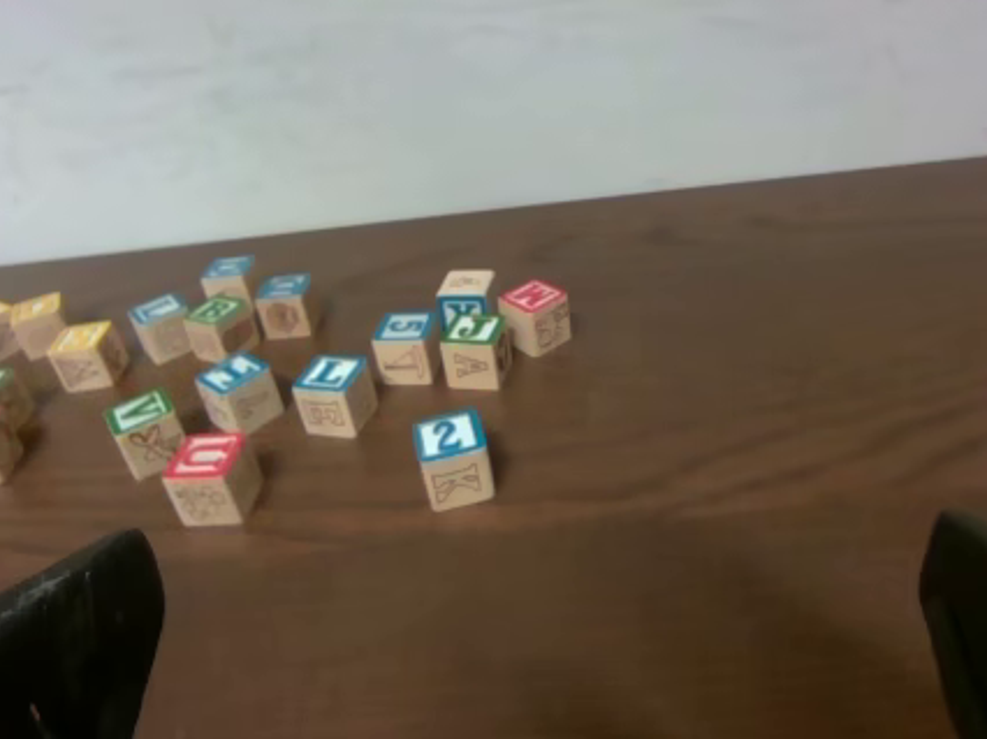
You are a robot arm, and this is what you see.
A hand sweeping in sideways from the left side of the frame would come level with which one first, the blue-bordered cube located at (406, 353) or the block located at (211, 480)?
=> the block
If you edit the photo so the blue-bordered cube located at (406, 353) and the block located at (211, 480) trade places, would the block located at (211, 480) then be on the left or right of the blue-bordered cube located at (406, 353)?
=> right
